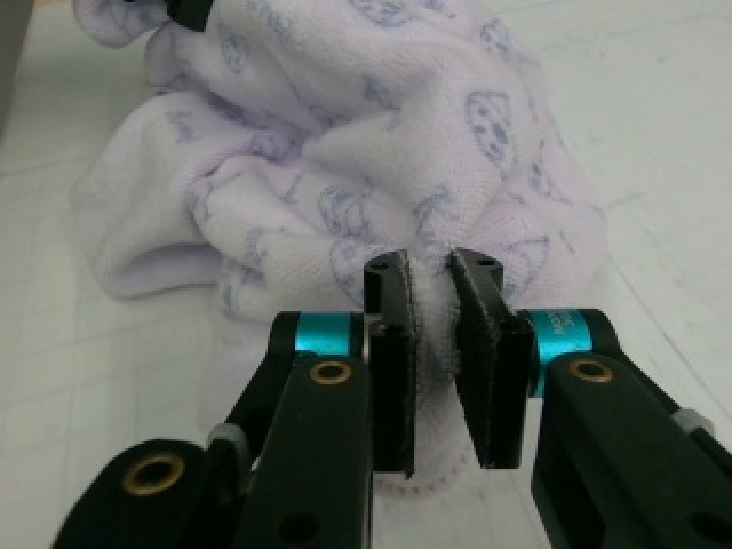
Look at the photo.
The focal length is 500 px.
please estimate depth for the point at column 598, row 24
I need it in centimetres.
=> 32.5 cm.
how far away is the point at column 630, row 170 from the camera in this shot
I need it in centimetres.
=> 23.7 cm.
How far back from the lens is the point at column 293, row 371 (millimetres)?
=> 69 mm.
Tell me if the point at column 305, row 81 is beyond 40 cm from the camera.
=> No.
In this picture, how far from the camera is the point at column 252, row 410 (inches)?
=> 2.8 in.
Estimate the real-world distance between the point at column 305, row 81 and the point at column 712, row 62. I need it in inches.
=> 10.4 in.
